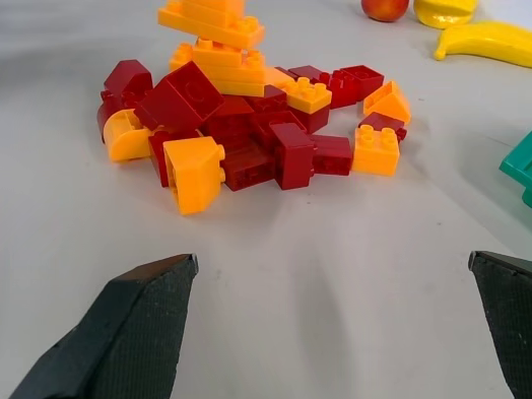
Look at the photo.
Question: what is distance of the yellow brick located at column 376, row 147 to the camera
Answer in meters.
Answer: Around 0.274 m

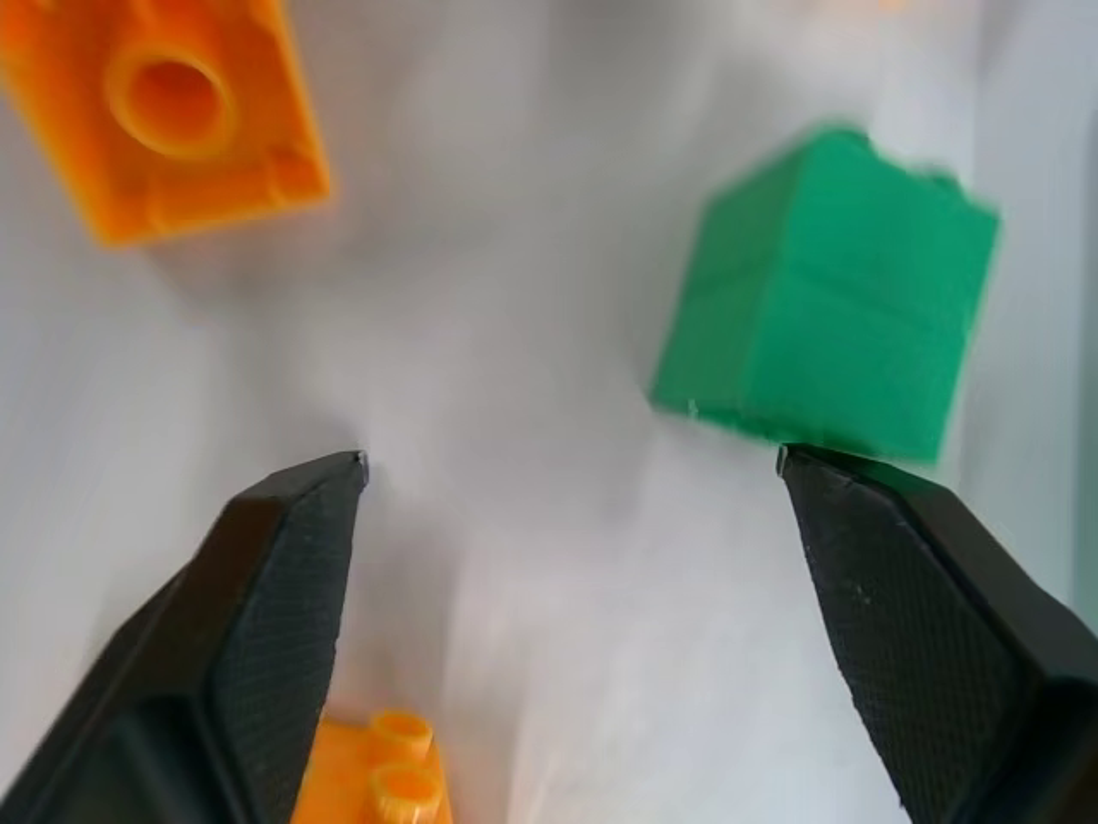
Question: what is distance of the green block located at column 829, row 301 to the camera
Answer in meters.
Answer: Around 0.090 m

